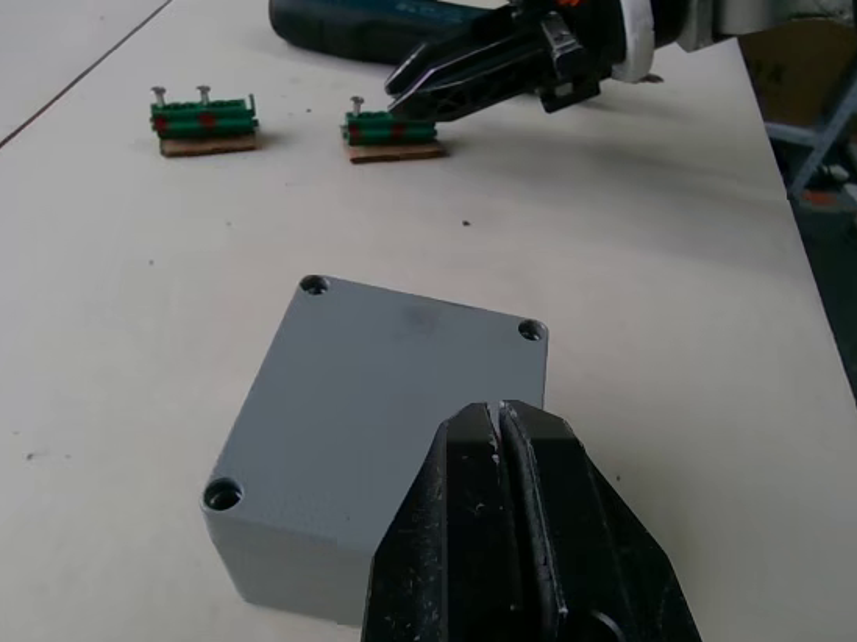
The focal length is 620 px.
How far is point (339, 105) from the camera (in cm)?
33.3
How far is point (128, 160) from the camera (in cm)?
28.5
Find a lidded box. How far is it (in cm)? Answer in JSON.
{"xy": [376, 442], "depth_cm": 14.3}
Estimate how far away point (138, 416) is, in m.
0.202
